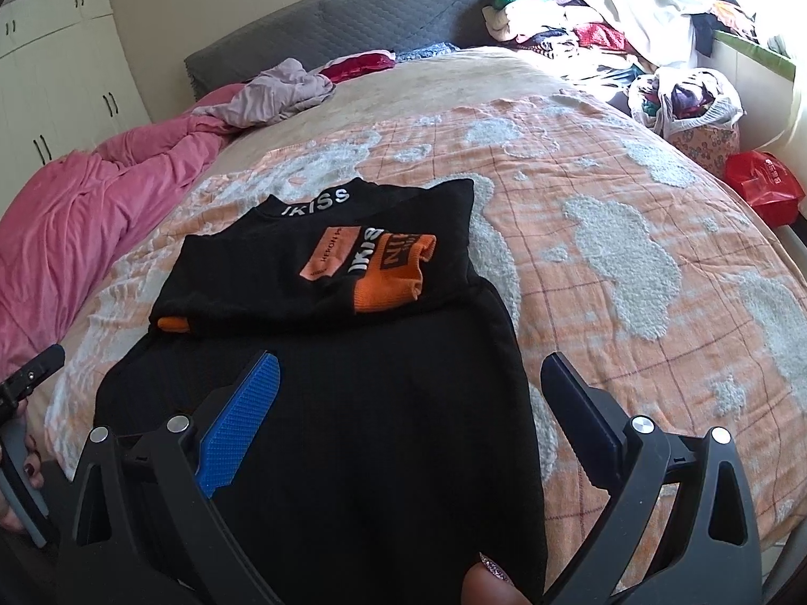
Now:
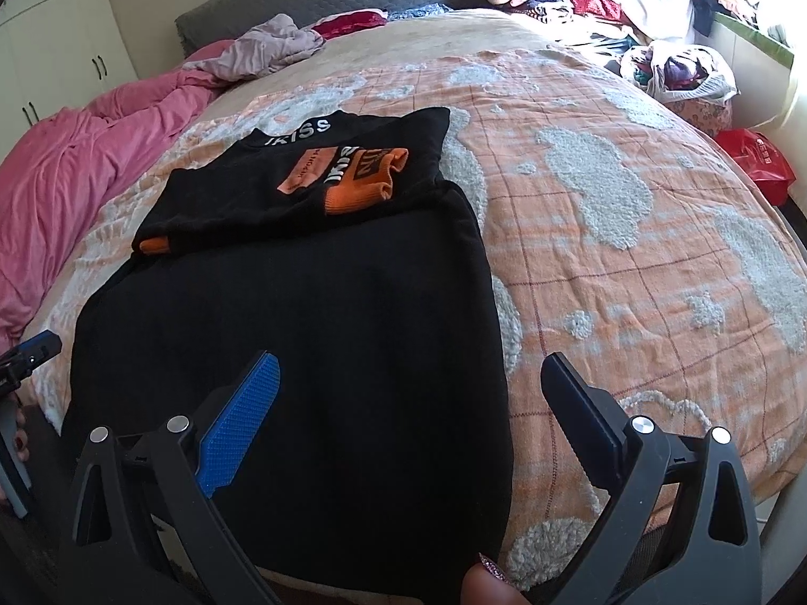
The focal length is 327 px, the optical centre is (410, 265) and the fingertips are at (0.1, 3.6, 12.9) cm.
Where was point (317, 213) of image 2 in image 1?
[345, 312]
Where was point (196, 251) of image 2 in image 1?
[218, 337]
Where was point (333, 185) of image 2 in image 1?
[360, 278]
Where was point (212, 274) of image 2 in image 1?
[239, 369]
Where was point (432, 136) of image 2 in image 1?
[459, 217]
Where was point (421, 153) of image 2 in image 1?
[450, 241]
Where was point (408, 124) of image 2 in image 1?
[432, 202]
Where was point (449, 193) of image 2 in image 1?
[483, 293]
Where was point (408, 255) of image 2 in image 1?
[444, 365]
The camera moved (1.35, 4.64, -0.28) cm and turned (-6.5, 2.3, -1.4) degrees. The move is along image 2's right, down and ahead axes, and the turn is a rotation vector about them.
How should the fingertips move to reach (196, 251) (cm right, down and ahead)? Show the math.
Same point in image 1: (218, 337)
Lens distortion: too large to triangulate
Depth ≈ 25.9 cm
Right of the camera ≈ -20.2 cm
Down from the camera ≈ -1.3 cm
Offset = (right, down, depth) − fingertips = (-20.2, -1.3, 25.9) − (0.1, 3.6, 12.9) = (-20.3, -4.9, 13.0) cm
Between the fingers? no
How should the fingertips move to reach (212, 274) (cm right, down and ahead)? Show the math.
Same point in image 1: (239, 369)
Lens distortion: too large to triangulate
Depth ≈ 22.7 cm
Right of the camera ≈ -15.9 cm
Down from the camera ≈ 0.7 cm
Offset = (right, down, depth) − fingertips = (-15.9, 0.7, 22.7) − (0.1, 3.6, 12.9) = (-16.0, -2.9, 9.8) cm
Between the fingers? no
